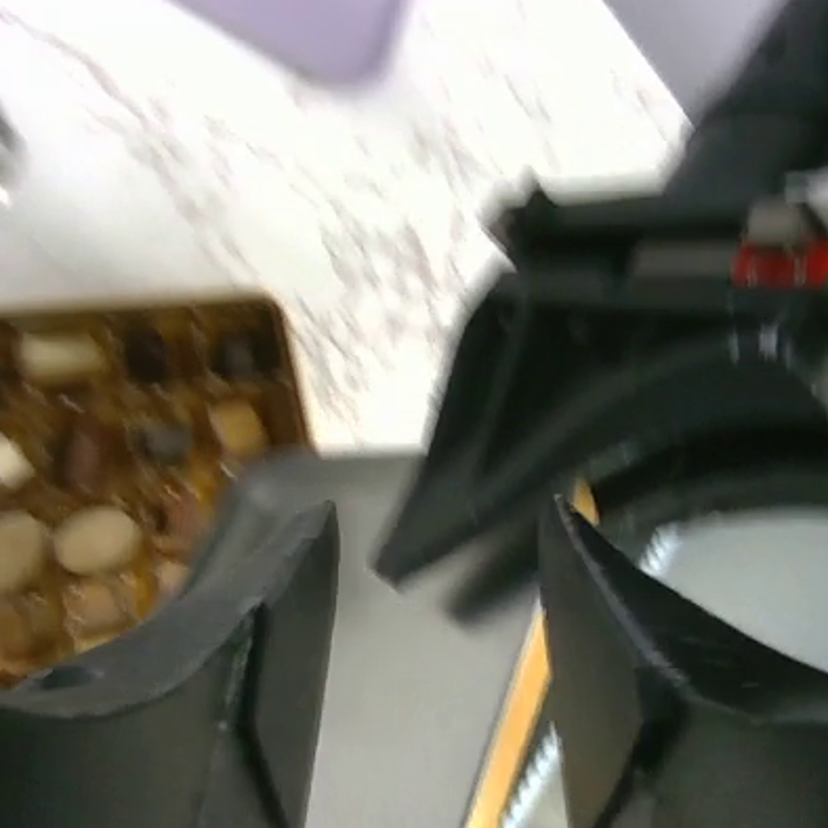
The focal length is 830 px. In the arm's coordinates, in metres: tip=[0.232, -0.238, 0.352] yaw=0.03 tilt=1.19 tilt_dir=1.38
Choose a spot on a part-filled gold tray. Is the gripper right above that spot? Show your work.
Part-filled gold tray: at (87, 431)
Spot straight below the gripper: (132, 590)
Gap right in the picture ≈ -0.034 m
Gap up in the picture ≈ 0.077 m
Picture right, in the arm's axes = (cos(yaw), sin(yaw)) = (cos(0.03), sin(0.03)) = (1.000, 0.030)
Picture up, in the arm's axes = (-sin(yaw), cos(yaw)) = (-0.030, 1.000)
Move = gap right × picture right + gap up × picture up = -0.034 × (1.000, 0.030) + 0.077 × (-0.030, 1.000) = (-0.036, 0.076) m
New position = tip + move = (0.232, -0.238) + (-0.036, 0.076) = (0.196, -0.162) m
Length of the move = √((-0.036)² + 0.076²) = 0.084 m
Lined up (within 0.02 m)? 0.084 ≥ 0.02, so no
